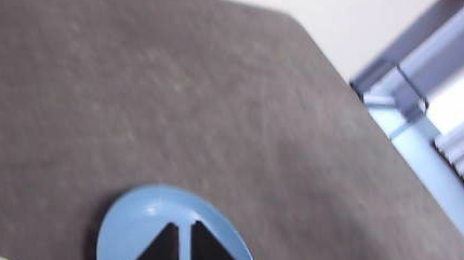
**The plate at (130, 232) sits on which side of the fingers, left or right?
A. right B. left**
B. left

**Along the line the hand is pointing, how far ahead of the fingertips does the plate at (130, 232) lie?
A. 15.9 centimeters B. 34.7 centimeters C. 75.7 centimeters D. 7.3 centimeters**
B. 34.7 centimeters

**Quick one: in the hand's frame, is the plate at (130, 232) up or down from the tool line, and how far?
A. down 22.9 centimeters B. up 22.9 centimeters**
A. down 22.9 centimeters

